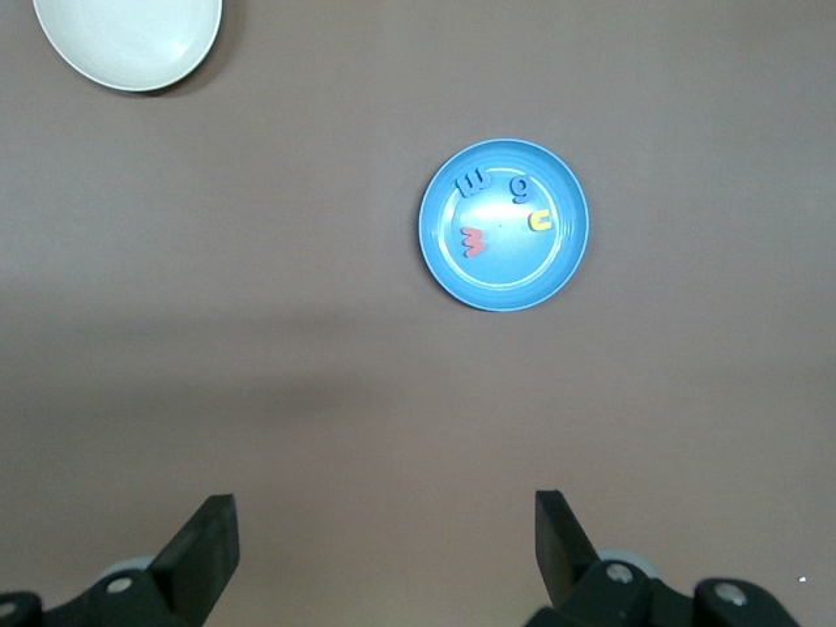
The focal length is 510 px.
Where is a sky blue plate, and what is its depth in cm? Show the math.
Pixel: (503, 221)
Endpoints: (504, 139), (504, 310)
Span in pixels = 310 - 139 = 171 px
Physical span ~ 19.6 cm
Depth = focal length * physical span / span in pixels = 510 * 19.6 / 171 = 58.5 cm
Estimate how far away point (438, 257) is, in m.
0.593
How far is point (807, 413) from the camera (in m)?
0.646
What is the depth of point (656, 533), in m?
0.660
